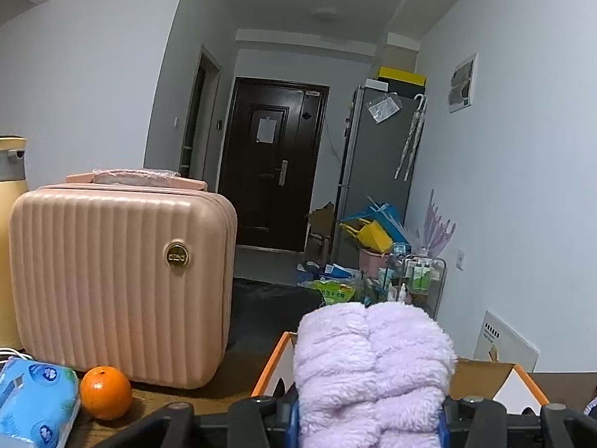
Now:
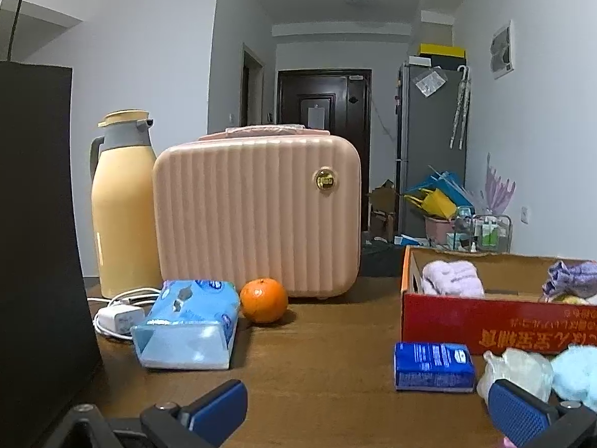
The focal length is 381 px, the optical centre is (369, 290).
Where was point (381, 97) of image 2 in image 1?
[333, 116]
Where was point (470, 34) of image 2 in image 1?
[432, 63]
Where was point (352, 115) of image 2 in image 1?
[303, 132]
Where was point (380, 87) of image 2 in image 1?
[334, 106]
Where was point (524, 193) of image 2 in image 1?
[463, 236]
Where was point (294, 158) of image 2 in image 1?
[144, 224]
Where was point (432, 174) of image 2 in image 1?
[370, 204]
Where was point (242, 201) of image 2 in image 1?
[89, 269]
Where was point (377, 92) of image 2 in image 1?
[331, 111]
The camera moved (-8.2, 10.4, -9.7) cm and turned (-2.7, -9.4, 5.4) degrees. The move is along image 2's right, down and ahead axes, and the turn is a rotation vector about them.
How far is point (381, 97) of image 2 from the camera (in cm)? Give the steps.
In image 1: (333, 116)
Lens distortion: too large to triangulate
Depth ≈ 421.4 cm
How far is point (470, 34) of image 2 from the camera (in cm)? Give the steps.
In image 1: (432, 63)
Lens distortion: too large to triangulate
Depth ≈ 248.3 cm
